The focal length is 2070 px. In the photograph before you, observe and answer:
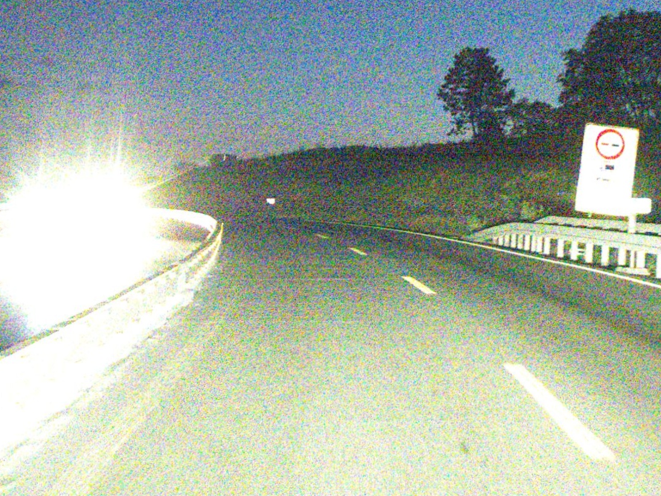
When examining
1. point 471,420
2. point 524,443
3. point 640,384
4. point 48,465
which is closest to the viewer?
point 48,465

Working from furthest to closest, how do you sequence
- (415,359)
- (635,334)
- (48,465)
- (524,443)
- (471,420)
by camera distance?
(635,334) → (415,359) → (471,420) → (524,443) → (48,465)

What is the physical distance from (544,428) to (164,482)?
10.6 ft

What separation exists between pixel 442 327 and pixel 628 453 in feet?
34.3

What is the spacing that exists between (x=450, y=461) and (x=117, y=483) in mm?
1937

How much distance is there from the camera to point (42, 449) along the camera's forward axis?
12.2 meters

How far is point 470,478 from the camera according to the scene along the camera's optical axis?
36.0ft

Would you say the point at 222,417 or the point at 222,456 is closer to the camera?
the point at 222,456

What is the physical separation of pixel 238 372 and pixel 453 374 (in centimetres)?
178

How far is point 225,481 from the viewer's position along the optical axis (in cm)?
1088

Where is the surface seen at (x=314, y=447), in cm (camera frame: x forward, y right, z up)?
(1227, -9, -117)

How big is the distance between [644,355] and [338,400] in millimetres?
5156

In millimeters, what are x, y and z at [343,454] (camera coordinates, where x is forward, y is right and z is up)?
(11924, 76, -1178)

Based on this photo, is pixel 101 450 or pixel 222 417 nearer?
pixel 101 450

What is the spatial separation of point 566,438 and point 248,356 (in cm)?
630

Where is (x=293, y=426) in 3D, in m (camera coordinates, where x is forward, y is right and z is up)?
(13.35, -0.24, -1.14)

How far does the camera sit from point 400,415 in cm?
1386

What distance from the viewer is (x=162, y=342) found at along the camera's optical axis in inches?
793

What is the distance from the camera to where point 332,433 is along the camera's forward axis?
511 inches

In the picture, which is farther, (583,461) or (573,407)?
(573,407)

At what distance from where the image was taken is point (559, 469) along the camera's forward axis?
1124cm

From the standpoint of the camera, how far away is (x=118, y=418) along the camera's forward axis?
1374cm

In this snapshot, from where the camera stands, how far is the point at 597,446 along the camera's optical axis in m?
12.4
